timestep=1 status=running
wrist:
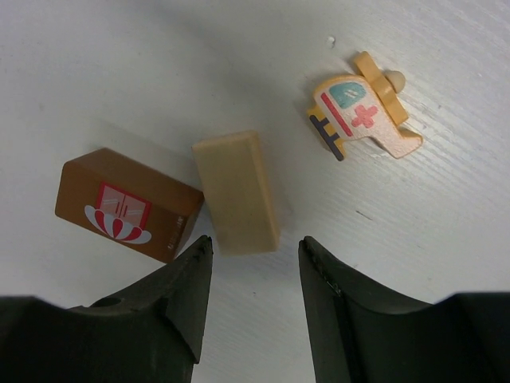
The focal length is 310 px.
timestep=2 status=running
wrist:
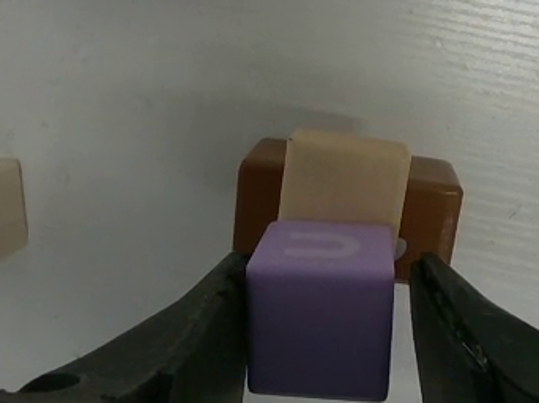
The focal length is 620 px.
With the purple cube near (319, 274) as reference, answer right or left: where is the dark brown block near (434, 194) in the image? Right.
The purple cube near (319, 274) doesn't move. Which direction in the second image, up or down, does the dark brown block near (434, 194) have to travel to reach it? Down.
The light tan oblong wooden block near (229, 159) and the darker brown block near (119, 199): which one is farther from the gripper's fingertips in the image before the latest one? The darker brown block.
